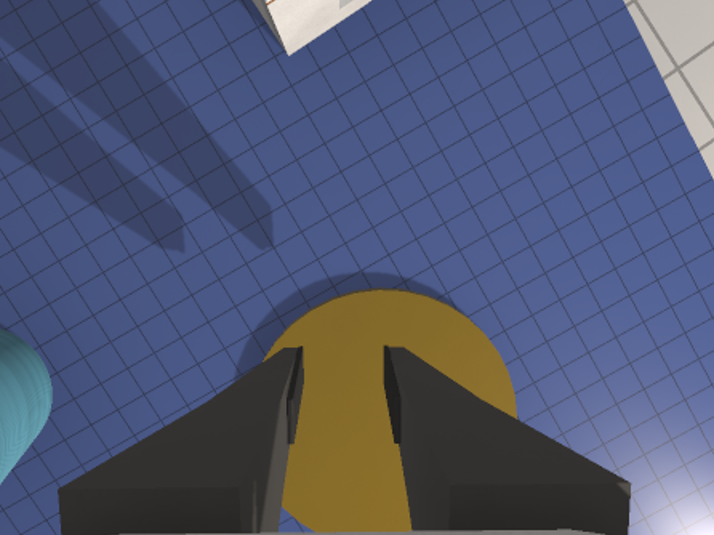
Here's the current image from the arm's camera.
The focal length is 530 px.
Q1. Give the two-axis move, ignoring depth, that centers the gripper on the spot at pixel 48,454.
A1. That's 108 millimetres to the left and 44 millimetres down.

Q2. Give the two-axis move, ignoring depth, that centers the gripper on the coaster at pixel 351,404.
A2. That's 3 millimetres to the right and 24 millimetres down.

Q3. Please estimate how far the spot at pixel 48,454 lies ahead of the gripper tips along its pointing axis.
A3. Around 23 millimetres to go.

Q4. Guess how far the coaster is from the lens.
A4. That's 189 millimetres.

